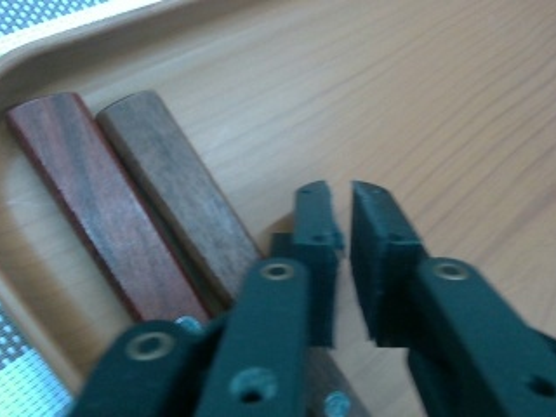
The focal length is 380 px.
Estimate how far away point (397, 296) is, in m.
0.08
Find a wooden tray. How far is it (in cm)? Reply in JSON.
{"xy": [485, 105], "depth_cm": 16.2}
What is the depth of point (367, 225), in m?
0.09
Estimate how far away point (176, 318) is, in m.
0.08
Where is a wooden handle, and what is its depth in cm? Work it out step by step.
Position in the image: (63, 143)
Edge pixels: (77, 233), (137, 196)
Apparent size = sqrt((137 - 77)^2 + (233 - 196)^2) = 70 px
Real size ≈ 1.5 cm
Depth = focal length * real size / apparent size = 380 * 1.5 / 70 = 8.1 cm
